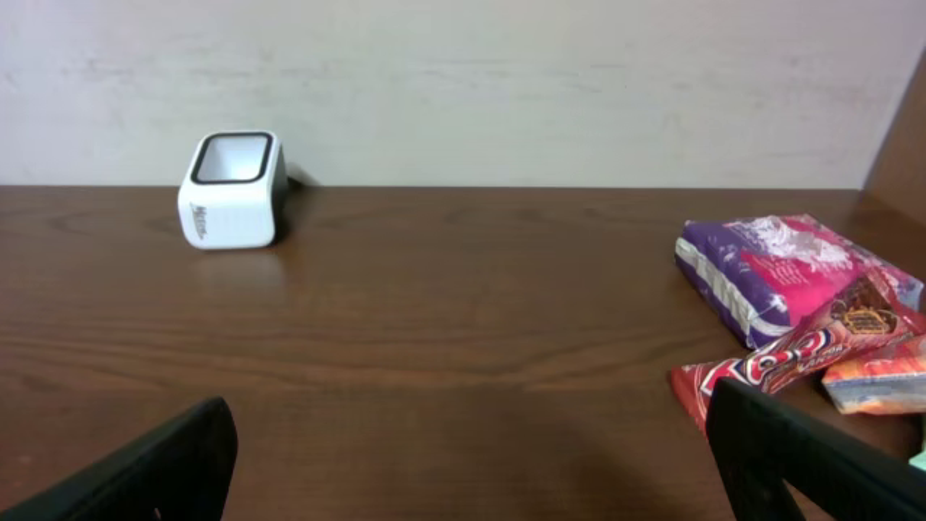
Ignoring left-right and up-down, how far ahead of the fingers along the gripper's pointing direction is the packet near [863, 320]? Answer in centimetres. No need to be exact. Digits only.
19
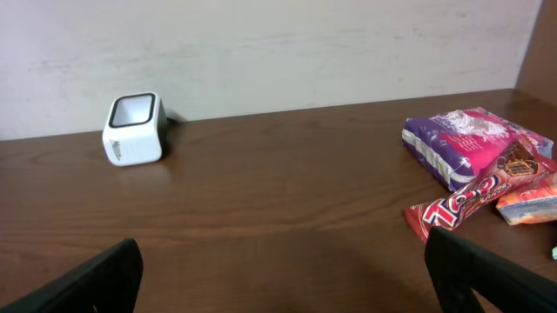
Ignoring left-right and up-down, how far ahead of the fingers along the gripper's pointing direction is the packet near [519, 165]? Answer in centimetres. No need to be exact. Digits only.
20
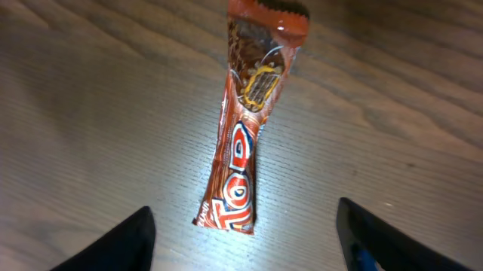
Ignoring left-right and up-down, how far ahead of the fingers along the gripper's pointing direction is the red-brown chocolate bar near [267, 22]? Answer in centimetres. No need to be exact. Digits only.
9
